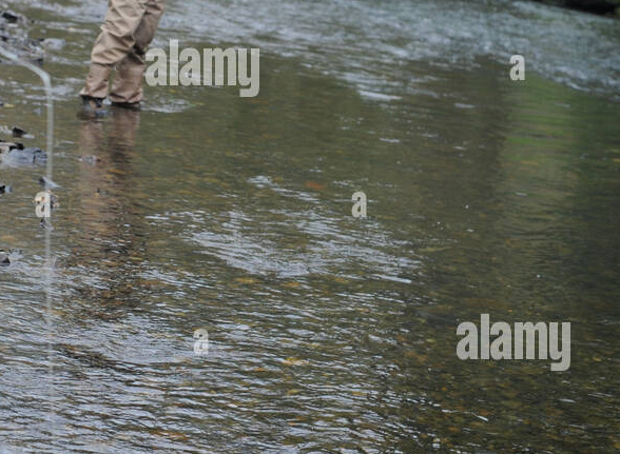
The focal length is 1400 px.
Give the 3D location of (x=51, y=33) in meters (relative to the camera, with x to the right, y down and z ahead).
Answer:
(-2.70, -2.02, 14.39)

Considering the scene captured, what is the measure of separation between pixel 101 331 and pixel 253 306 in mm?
845

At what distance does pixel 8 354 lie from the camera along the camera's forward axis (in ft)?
17.2

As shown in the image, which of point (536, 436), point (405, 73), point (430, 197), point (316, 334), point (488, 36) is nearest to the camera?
point (536, 436)

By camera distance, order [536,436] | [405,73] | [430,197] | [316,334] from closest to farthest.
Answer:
1. [536,436]
2. [316,334]
3. [430,197]
4. [405,73]

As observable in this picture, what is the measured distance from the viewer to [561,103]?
1417cm

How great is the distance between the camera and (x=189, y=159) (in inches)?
363

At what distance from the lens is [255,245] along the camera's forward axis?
286 inches

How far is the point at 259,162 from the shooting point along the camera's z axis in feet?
30.9

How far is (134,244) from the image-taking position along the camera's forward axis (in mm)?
6978

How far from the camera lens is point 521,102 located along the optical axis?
45.6ft

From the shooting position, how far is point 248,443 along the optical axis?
15.3 ft

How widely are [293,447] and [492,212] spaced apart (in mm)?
4296

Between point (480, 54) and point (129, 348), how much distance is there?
12502mm

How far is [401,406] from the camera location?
5.22 m

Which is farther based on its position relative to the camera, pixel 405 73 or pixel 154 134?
pixel 405 73

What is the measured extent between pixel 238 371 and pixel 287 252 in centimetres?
193

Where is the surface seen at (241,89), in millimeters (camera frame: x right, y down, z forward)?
(-619, -1260, 12767)

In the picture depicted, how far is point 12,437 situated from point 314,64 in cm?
1072

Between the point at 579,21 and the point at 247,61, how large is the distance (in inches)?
368

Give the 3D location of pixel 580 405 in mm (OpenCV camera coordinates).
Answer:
(1010, 664, 5430)

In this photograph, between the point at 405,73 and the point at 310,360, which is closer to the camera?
the point at 310,360
